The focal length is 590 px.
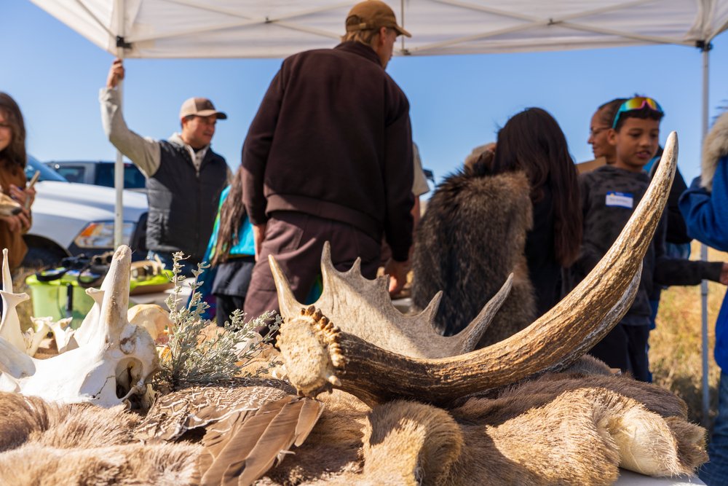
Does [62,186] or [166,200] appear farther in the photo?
[62,186]

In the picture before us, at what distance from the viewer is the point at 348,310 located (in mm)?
1407

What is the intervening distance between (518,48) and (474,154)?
5.24 feet

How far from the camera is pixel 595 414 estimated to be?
993 millimetres

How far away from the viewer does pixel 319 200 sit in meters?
2.31

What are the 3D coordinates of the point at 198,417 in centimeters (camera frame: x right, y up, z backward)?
(-23, -24, -82)

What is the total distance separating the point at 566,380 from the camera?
3.63ft

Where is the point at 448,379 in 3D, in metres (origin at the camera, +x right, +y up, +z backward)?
(0.14, -0.22, -0.96)

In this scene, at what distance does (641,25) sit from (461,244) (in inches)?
125

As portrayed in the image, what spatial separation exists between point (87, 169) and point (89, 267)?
605cm

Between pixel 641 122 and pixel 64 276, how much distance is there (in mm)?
3419

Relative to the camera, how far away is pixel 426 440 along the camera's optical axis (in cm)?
78

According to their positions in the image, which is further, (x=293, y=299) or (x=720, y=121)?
(x=720, y=121)

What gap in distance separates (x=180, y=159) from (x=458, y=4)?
2.37 meters

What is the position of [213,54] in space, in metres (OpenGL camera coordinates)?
(-1.20, 1.50, -4.69)

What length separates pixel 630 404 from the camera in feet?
3.46

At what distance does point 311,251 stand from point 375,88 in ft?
2.37

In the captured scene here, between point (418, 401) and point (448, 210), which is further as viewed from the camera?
point (448, 210)

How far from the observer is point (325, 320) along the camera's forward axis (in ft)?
2.78

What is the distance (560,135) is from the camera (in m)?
2.55

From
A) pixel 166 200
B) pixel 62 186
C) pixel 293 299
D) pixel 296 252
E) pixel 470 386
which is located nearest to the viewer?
pixel 470 386

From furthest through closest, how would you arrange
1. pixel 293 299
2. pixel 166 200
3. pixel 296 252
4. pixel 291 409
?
pixel 166 200 > pixel 296 252 > pixel 293 299 > pixel 291 409

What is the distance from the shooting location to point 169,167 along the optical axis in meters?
4.11
